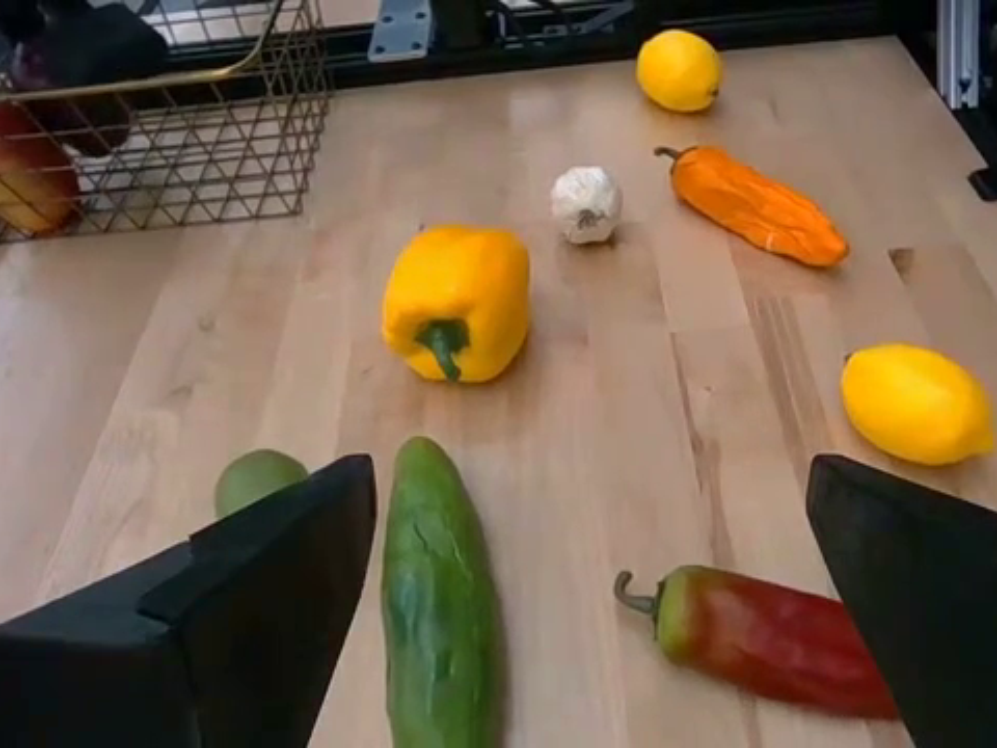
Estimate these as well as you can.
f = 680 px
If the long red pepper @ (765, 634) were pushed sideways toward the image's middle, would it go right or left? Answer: Left
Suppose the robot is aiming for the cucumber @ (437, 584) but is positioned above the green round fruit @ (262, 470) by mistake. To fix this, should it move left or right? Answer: Right
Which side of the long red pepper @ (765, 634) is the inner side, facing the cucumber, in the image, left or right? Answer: Left
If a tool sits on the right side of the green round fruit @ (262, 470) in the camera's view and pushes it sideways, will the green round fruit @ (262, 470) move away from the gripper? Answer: Yes
